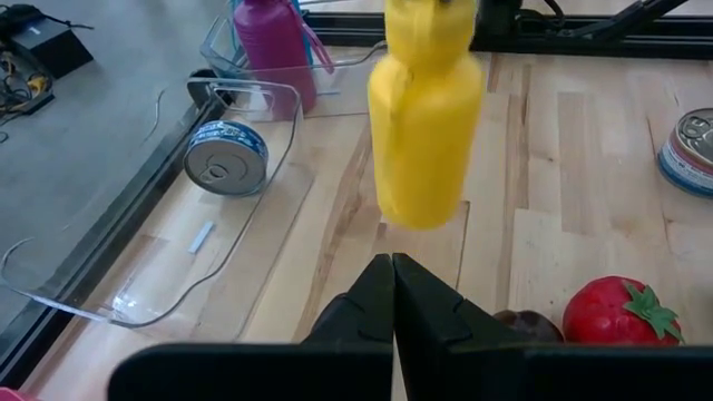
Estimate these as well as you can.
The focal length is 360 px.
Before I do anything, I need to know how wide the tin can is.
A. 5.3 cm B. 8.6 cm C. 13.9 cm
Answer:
B.
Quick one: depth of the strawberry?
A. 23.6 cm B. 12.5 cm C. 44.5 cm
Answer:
A.
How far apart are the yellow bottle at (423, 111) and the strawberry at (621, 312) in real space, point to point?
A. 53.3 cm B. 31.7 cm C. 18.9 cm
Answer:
C.
